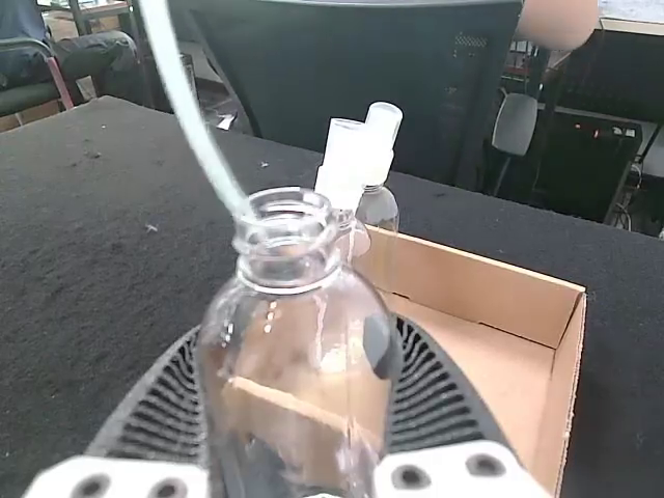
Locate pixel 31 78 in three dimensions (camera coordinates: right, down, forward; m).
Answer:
(-1.078, -0.618, 1.735)

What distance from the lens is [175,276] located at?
408 millimetres

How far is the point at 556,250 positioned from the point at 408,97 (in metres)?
0.321

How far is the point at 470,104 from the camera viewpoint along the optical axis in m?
0.626

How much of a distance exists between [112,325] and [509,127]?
68.0 cm

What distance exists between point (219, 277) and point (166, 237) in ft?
0.282

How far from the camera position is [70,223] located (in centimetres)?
47.4

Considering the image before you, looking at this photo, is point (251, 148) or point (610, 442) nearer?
point (610, 442)

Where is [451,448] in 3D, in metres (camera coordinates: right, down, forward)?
(0.022, 0.035, 0.082)

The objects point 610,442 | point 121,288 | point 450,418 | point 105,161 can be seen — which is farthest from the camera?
point 105,161

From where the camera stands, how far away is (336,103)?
70.9 cm

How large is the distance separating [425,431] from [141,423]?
0.054m

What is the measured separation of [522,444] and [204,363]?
0.248 metres

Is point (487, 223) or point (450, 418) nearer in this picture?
point (450, 418)

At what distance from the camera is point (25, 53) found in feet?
5.523

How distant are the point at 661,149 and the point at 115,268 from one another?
5.470ft

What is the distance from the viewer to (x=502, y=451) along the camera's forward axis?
0.081m

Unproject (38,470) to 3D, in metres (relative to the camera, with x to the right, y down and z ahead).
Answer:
(-0.165, 0.130, 0.271)

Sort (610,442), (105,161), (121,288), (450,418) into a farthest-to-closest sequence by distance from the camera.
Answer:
(105,161), (121,288), (610,442), (450,418)

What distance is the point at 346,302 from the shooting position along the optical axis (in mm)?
106

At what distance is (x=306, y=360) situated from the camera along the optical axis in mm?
102

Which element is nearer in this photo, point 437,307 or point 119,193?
point 437,307

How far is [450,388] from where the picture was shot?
0.098 metres
